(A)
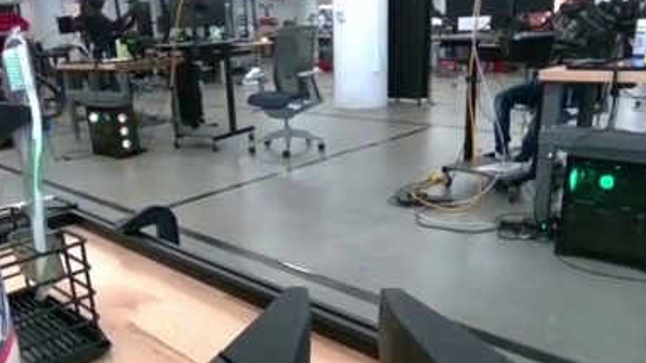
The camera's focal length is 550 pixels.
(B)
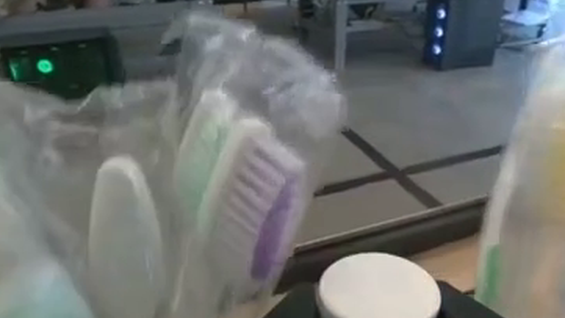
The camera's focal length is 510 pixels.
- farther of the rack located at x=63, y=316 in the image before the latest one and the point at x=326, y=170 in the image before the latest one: The point at x=326, y=170 in the image before the latest one.
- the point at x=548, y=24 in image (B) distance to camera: 4.13 m.
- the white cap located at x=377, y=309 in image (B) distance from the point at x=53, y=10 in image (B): 3.05 m.
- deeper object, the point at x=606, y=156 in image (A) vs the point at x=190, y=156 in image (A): The point at x=190, y=156 in image (A).
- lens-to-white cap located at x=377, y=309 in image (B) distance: 0.09 m.
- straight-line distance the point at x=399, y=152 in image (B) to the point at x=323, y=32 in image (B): 1.77 m.
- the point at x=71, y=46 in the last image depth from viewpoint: 2.62 m.
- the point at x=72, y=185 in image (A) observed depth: 4.16 m.
